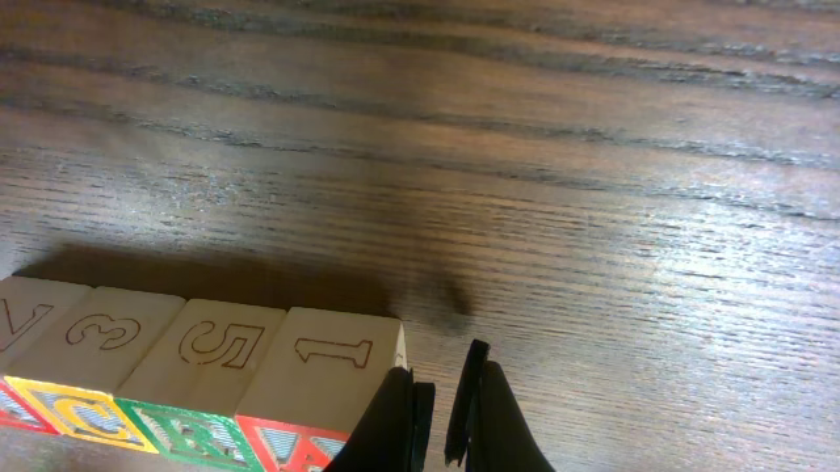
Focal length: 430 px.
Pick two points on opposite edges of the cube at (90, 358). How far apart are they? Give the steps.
Real size ≈ 4.0 cm
Endpoints: (76, 437), (104, 287)
Apparent size = √((104 - 76)² + (437 - 287)²) = 153 px
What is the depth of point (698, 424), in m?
0.109
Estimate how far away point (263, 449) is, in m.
0.095
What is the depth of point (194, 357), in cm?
9.9
